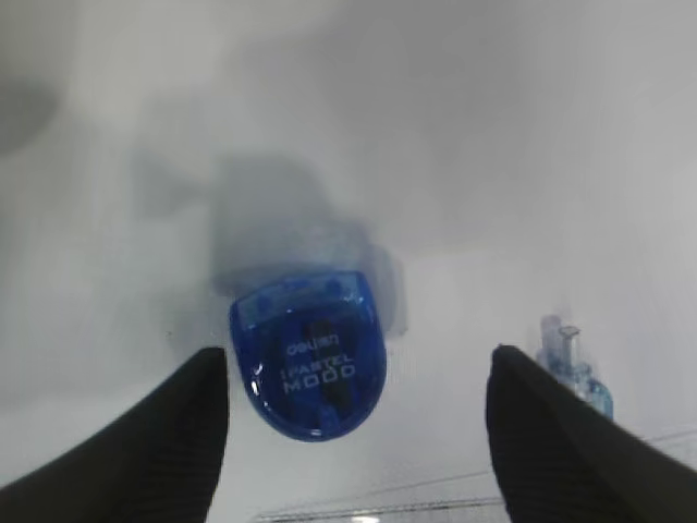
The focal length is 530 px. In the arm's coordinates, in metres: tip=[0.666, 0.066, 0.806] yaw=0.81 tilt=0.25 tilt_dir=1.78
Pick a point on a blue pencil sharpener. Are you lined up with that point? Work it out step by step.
Blue pencil sharpener: pixel (310, 372)
Where the gripper would land: (353, 369)
Offset right in the image: about -0.011 m
Offset up in the image: about 0.000 m
Image right, in the arm's axes = (cos(yaw), sin(yaw)) = (cos(0.81), sin(0.81)) = (0.689, 0.724)
Image up, in the arm's axes = (-sin(yaw), cos(yaw)) = (-0.724, 0.689)
Move = offset right * image right + offset up * image up = -0.011 * (0.689, 0.724) + 0.000 * (-0.724, 0.689) = (-0.008, -0.008) m
New position = tip + move = (0.666, 0.066) + (-0.008, -0.008) = (0.658, 0.058) m
Length of the move = sqrt((-0.008)^2 + (-0.008)^2) = 0.011 m
Lined up (within 0.02 m)? 0.011 < 0.02, so yes
